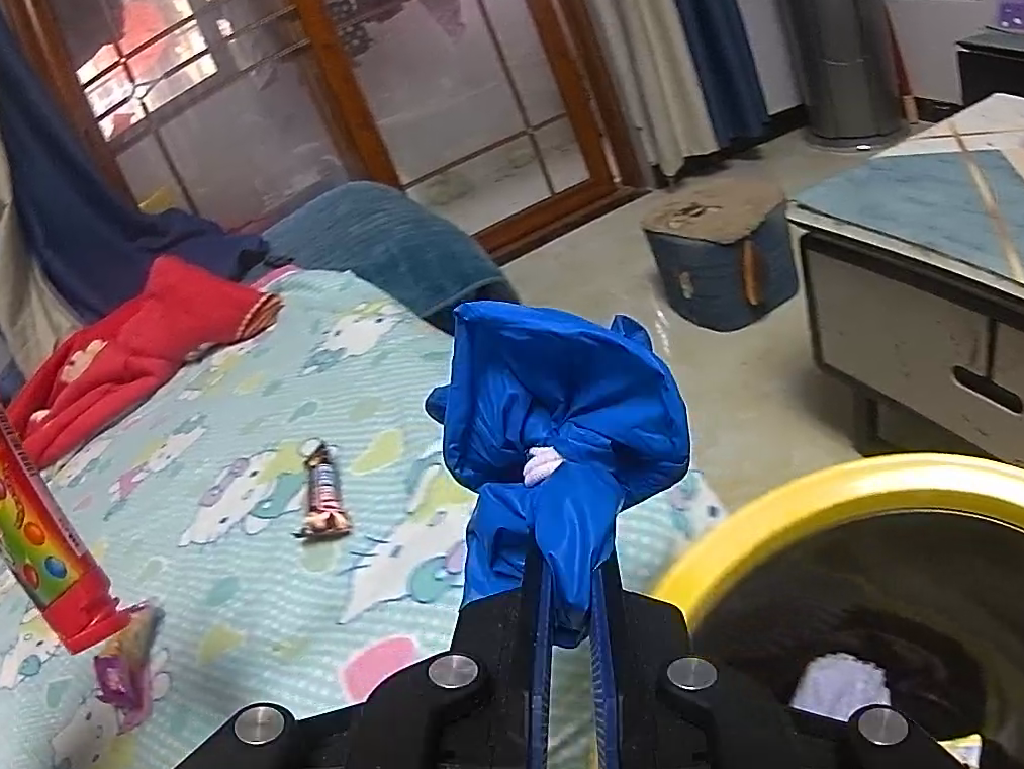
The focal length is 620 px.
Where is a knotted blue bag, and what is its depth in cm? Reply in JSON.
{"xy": [565, 432], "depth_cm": 12.2}
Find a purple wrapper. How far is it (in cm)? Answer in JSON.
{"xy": [122, 670], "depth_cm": 23.9}
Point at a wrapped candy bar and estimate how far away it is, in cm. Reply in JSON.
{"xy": [322, 490], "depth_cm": 32.3}
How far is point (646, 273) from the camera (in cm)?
166.7
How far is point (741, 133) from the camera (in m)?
2.002
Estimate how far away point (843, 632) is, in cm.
31.6
